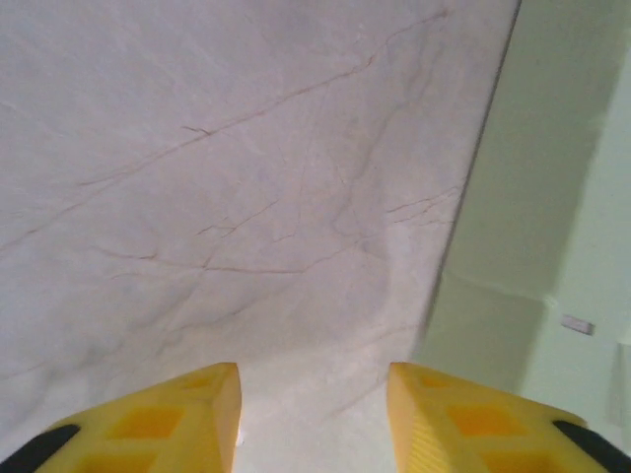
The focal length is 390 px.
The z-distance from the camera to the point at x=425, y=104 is 14 centimetres.
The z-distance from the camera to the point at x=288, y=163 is 12 centimetres.
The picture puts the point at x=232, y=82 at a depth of 12 centimetres.
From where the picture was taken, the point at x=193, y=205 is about 11 centimetres away.
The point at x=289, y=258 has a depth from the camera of 12 centimetres.
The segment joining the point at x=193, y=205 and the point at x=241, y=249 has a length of 2 centimetres.
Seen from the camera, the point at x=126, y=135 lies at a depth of 11 centimetres.
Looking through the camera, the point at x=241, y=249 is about 12 centimetres away.
